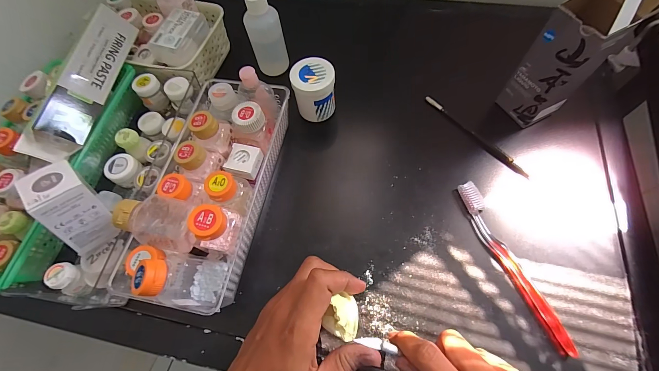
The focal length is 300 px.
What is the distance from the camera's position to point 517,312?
303 millimetres

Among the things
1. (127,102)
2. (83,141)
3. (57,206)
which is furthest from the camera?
(127,102)

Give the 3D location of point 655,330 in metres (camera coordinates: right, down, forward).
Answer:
(0.313, 0.140, 0.286)

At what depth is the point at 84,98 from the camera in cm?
35.7

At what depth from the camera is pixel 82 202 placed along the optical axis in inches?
11.17

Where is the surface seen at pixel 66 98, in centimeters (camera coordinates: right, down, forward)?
(-30.5, -10.1, 34.6)

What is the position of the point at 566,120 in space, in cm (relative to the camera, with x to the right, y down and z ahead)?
(32.7, -9.0, 41.1)

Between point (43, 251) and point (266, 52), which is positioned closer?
point (43, 251)

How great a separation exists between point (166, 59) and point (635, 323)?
625 millimetres

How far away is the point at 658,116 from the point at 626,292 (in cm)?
21.7

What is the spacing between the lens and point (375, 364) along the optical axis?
0.805ft

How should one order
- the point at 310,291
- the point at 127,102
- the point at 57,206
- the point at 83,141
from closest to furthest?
the point at 310,291
the point at 57,206
the point at 83,141
the point at 127,102

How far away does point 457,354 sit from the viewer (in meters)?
0.246

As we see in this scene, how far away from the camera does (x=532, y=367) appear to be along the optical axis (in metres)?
0.282

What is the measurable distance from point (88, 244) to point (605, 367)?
51.7 centimetres

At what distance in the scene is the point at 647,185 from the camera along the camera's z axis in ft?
1.114

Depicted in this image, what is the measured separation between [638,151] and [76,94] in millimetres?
673

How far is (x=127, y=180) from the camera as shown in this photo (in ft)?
1.248

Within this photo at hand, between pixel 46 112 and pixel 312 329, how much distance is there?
371mm

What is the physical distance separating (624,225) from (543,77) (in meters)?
0.186

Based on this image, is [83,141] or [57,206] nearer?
[57,206]

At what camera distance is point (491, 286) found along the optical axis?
314 millimetres
